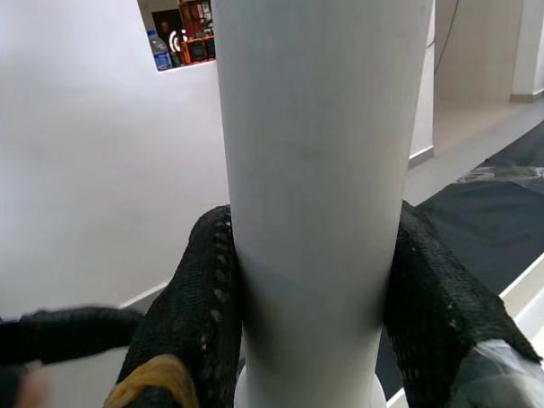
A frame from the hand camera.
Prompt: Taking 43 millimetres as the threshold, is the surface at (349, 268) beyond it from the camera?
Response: yes

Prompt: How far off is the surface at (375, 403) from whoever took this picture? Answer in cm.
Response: 9.9

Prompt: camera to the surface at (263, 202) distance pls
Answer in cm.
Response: 6.3

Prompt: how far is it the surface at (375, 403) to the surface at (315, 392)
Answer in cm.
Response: 2.9

